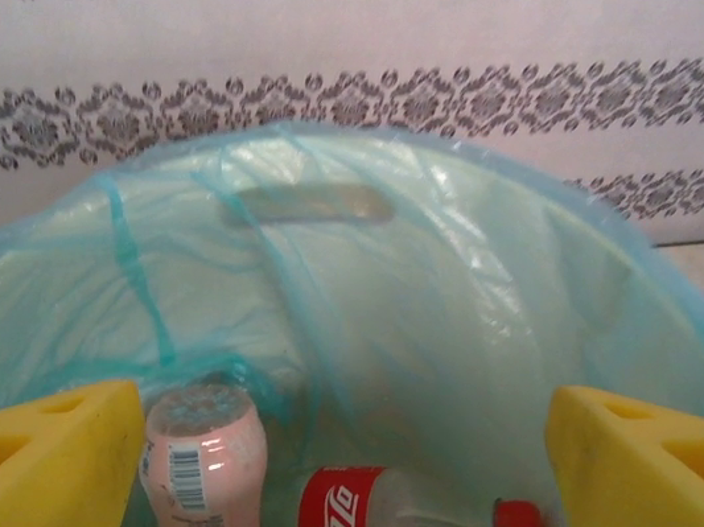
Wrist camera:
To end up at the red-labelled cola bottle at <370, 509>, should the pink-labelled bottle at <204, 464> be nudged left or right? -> right
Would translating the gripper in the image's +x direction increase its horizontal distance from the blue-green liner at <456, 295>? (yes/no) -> No.
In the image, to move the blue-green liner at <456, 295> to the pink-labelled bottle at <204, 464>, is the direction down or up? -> down
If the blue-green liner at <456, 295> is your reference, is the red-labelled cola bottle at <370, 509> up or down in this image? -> down
